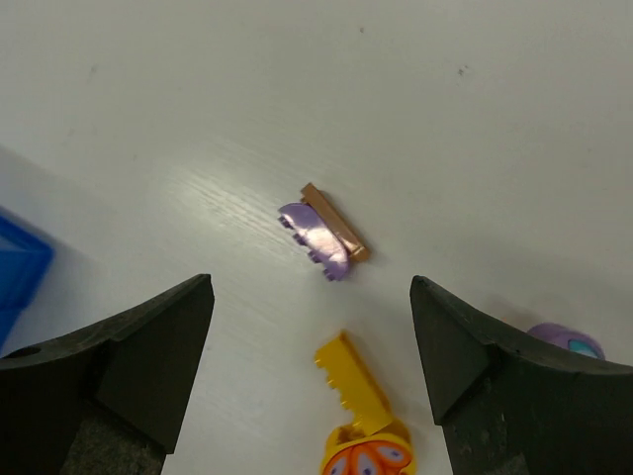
The white table at <495, 99> to the small plastic purple brick at <321, 237>, how far? (Unit: cm) No need to be exact.
About 16 cm.
distance the chunky yellow brick at <351, 391> and the spot at <41, 398>
(Unit: cm) No need to be exact.
About 21 cm apart.
distance the spot at <302, 101> and the spot at <475, 63>
(Unit: cm) No need to be exact.
I get 13 cm.
The chunky yellow brick at <351, 391> and the spot at <350, 153>: which one is nearer to the camera?
Pretty sure it's the chunky yellow brick at <351, 391>.
Camera distance of the white table at <495, 99>? (Unit: cm) No need to be exact.
28 cm from the camera.
What's the camera depth reading for the small plastic purple brick at <321, 237>? (Unit: cm) No need to be exact.
I'd say 26 cm.
I need to know which of the spot at <101, 344> and the spot at <245, 324> is farther from the camera.
Looks like the spot at <245, 324>.
